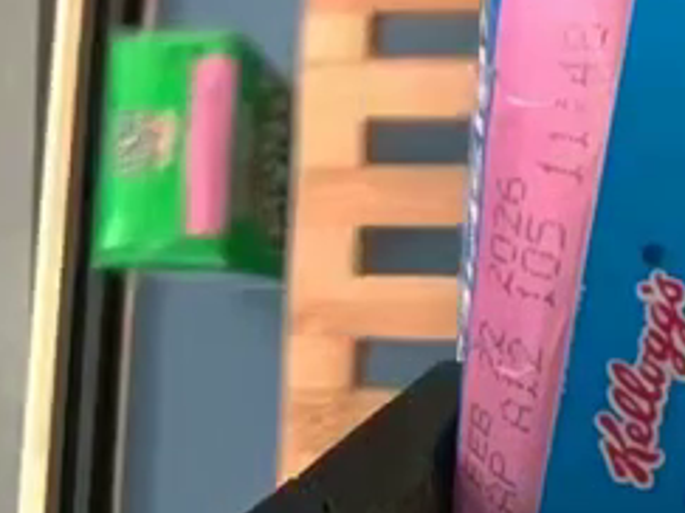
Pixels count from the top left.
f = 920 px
nearest to cam (the spot at x=410, y=147|the spot at x=669, y=209) - The spot at x=669, y=209.
nearest to cam (the spot at x=579, y=88|the spot at x=305, y=350) - The spot at x=579, y=88.
estimated depth of the spot at x=489, y=345 - 3.1 in.
the spot at x=593, y=145 range from camera - 2.6 in.
the spot at x=683, y=122 depth value - 2.5 in.
